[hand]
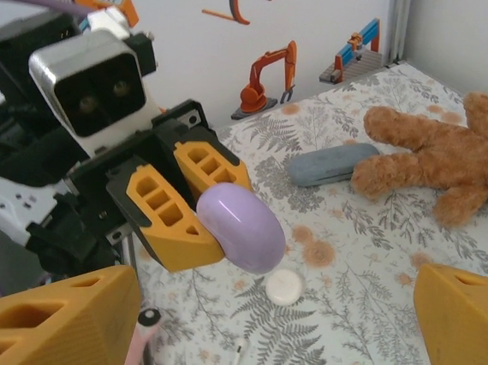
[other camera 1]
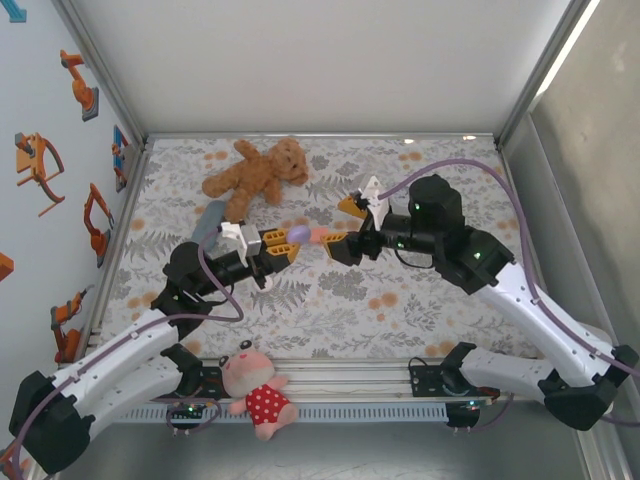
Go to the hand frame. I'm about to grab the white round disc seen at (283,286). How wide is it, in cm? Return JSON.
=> {"value_cm": 5.1}
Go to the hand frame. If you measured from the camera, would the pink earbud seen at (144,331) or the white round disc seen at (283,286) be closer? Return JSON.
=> {"value": "pink earbud"}
